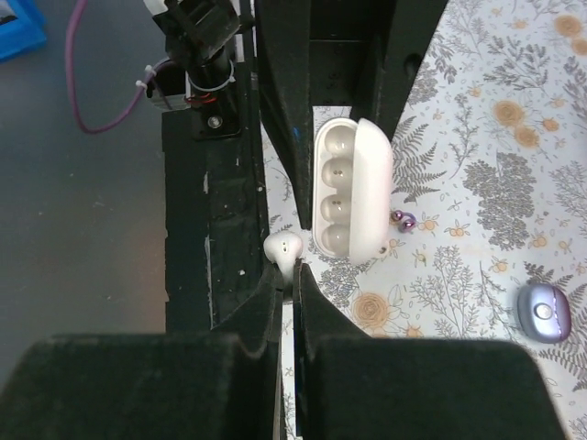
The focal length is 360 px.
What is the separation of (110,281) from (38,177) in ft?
0.635

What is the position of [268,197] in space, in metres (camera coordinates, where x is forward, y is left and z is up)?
(0.463, 0.033, 0.034)

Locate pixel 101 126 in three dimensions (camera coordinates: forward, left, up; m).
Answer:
(0.513, 0.276, 0.140)

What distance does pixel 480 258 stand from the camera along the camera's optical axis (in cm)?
42.5

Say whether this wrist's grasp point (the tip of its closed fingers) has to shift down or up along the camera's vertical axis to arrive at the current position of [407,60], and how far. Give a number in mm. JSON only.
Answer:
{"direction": "up", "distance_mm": 88}

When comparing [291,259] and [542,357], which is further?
[542,357]

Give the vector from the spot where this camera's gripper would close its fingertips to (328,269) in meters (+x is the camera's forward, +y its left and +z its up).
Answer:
(0.282, -0.043, -0.036)

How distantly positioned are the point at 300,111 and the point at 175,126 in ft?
1.295

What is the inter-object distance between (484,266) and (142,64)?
555 millimetres

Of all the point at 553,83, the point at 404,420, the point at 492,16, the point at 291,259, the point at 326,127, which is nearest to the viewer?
the point at 404,420

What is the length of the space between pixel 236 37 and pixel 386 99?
0.476 metres

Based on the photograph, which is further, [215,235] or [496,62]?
[496,62]

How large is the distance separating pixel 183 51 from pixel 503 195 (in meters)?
0.421

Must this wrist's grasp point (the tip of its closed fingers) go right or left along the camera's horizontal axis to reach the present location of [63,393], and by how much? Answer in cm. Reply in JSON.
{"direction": "left", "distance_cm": 1.9}

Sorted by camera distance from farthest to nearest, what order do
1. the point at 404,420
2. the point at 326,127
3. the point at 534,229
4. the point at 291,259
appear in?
the point at 534,229, the point at 326,127, the point at 291,259, the point at 404,420

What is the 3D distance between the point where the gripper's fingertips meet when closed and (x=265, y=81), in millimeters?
89

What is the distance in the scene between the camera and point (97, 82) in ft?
1.767

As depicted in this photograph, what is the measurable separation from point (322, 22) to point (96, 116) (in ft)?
1.546

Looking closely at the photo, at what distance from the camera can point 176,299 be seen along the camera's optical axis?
43.2 centimetres

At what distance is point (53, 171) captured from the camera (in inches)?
19.50

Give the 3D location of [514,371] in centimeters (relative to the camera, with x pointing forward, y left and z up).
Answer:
(3.2, -2.0, -1.3)

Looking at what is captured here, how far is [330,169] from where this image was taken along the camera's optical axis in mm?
169

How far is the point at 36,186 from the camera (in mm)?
490

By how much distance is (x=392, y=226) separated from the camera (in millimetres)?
443

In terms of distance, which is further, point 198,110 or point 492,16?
point 492,16

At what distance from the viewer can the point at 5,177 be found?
49.7 cm

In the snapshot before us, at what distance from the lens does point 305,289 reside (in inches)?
4.30
